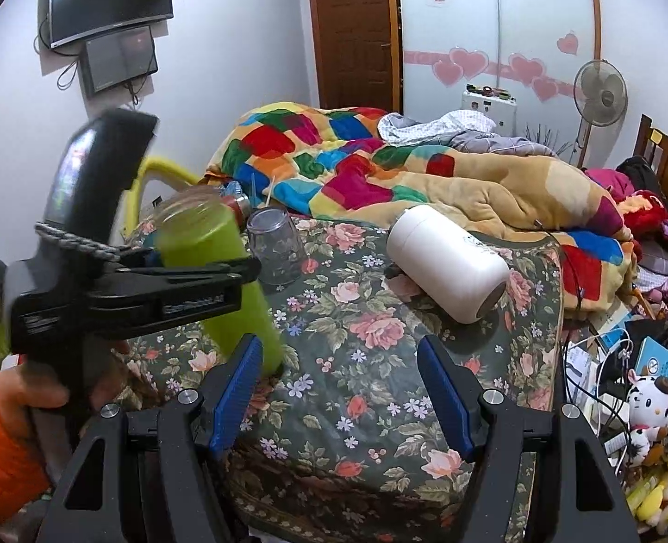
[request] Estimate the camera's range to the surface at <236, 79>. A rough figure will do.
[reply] 1620 mm
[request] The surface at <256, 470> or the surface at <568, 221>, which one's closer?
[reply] the surface at <256, 470>
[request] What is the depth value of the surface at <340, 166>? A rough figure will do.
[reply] 792 mm
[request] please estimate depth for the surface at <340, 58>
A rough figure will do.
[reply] 2254 mm
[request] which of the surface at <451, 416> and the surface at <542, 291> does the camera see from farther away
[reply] the surface at <542, 291>
